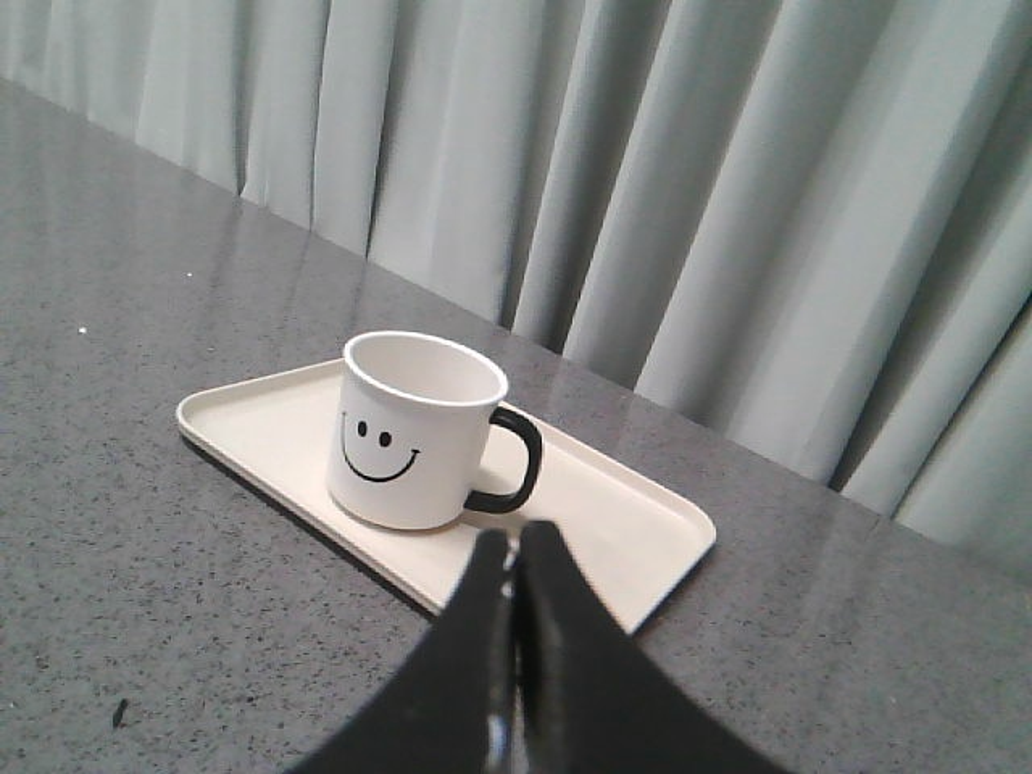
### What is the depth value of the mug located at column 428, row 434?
41.5 cm.

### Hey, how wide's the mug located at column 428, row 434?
11.4 cm.

